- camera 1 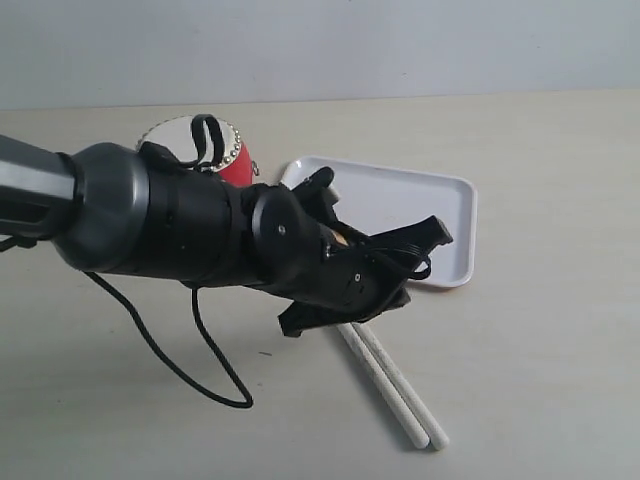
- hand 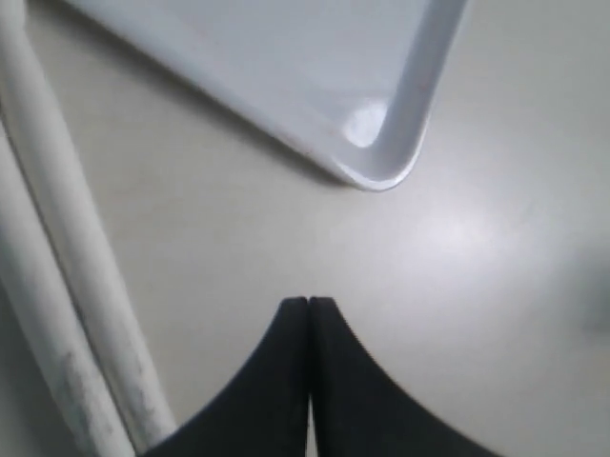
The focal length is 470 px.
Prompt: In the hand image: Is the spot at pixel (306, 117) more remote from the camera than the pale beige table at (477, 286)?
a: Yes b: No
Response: b

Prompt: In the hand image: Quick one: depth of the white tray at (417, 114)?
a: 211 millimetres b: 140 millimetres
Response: a

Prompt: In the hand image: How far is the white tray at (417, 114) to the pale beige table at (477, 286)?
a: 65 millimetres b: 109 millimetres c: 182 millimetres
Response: b

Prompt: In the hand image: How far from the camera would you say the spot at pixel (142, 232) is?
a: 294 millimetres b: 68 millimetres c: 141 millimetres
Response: c

